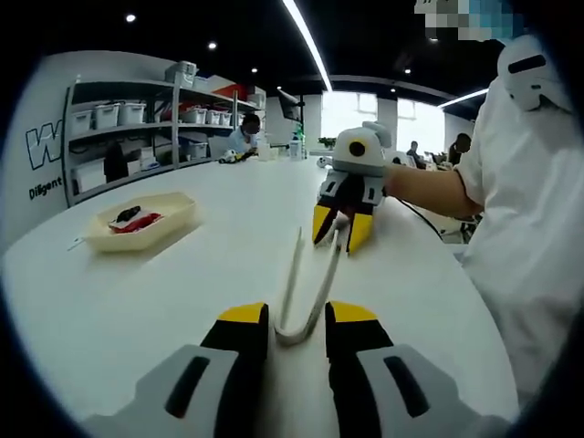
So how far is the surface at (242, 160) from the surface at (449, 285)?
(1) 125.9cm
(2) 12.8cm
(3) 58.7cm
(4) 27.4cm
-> 1
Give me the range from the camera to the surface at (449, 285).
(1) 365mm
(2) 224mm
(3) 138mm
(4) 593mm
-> 3
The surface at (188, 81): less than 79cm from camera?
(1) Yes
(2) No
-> 2
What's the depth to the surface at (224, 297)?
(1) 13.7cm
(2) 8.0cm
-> 1
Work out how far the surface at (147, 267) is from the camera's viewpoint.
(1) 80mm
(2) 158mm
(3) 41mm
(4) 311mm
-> 2
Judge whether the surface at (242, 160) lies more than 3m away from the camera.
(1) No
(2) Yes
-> 1
